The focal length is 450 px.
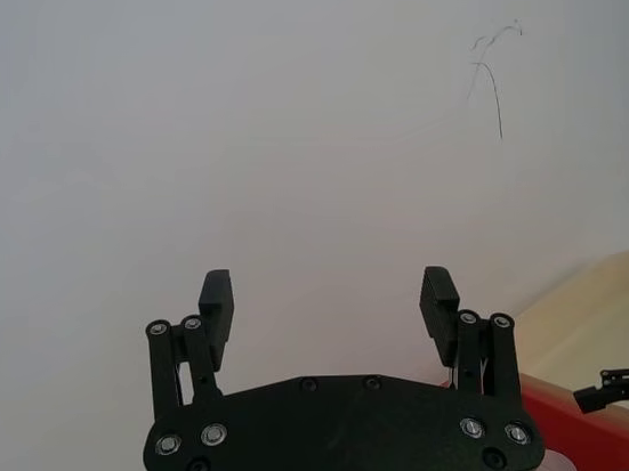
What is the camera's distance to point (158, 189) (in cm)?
39.2

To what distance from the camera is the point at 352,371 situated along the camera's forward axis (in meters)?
0.52

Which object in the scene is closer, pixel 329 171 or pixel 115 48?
pixel 115 48

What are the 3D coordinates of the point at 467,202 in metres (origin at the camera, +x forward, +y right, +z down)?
(0.597, 0.204, -0.044)

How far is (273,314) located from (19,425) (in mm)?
230

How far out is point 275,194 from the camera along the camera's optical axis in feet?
1.47

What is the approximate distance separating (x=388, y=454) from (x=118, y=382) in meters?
0.35

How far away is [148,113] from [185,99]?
0.112ft

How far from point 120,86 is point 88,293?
173mm

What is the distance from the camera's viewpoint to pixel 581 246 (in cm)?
71.6

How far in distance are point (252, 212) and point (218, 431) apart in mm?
335

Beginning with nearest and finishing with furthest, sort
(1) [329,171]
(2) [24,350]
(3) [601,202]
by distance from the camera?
(2) [24,350] < (1) [329,171] < (3) [601,202]

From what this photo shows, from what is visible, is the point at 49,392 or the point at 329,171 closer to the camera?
the point at 49,392

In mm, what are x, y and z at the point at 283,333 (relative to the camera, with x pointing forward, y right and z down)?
(470, -32, 103)

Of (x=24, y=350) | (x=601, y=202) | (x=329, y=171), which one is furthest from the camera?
(x=601, y=202)

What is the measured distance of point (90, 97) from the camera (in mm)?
358

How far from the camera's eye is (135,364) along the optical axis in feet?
1.29

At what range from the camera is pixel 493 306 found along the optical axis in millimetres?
637

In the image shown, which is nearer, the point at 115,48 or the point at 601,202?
the point at 115,48

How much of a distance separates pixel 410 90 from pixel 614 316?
0.47 m

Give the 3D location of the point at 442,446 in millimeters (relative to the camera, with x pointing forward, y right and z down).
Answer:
(106, 31, 51)

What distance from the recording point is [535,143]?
2.114 feet

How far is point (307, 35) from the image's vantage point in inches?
17.53
